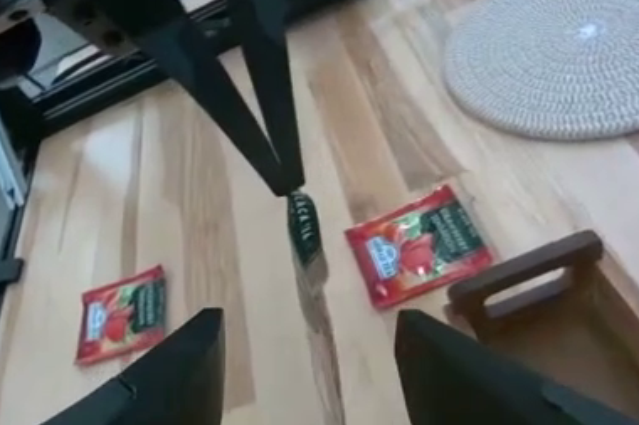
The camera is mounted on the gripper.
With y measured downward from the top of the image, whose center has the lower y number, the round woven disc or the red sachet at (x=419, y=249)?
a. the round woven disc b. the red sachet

a.

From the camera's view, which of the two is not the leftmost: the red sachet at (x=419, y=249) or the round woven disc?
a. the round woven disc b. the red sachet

a.

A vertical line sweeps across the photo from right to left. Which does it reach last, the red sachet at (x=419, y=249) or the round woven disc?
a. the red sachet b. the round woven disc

a.

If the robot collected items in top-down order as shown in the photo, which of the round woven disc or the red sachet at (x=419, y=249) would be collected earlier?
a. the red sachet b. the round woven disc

b.

